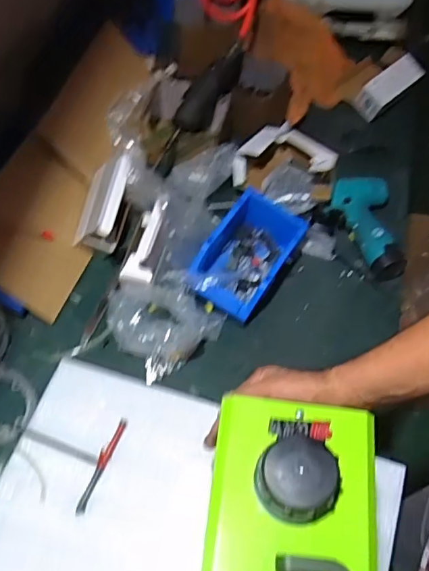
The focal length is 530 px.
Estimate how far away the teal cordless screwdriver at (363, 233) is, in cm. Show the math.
Edge pixels: (356, 177), (378, 280)
Actual size parallel to the image plane ~ 17.7 cm
Size in the image = sqrt((378 - 356)**2 + (280 - 177)**2) = 105 px
Distance = focal length * actual size / size in the image = 530 * 17.7 / 105 = 89.3 cm
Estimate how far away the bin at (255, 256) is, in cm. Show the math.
Edge pixels: (283, 207), (213, 308)
Actual size parallel to the image plane ~ 19.3 cm
Size in the image = sqrt((283 - 213)**2 + (308 - 207)**2) = 123 px
Distance = focal length * actual size / size in the image = 530 * 19.3 / 123 = 83.2 cm
